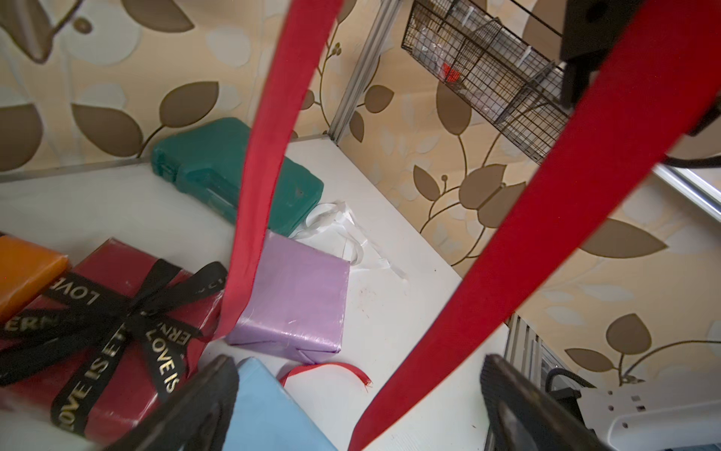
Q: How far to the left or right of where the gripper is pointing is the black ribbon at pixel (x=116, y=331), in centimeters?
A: That's 21.1 cm left.
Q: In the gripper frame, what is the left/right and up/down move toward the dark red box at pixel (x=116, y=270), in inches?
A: Move 9.6 in left and 2.5 in down.
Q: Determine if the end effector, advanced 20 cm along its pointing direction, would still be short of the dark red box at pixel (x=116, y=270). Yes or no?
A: no
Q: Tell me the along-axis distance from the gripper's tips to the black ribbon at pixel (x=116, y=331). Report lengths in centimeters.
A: Approximately 9.3 cm.
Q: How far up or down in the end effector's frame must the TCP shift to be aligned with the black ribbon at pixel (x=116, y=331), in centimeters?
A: It's 8.8 cm down in the gripper's frame.
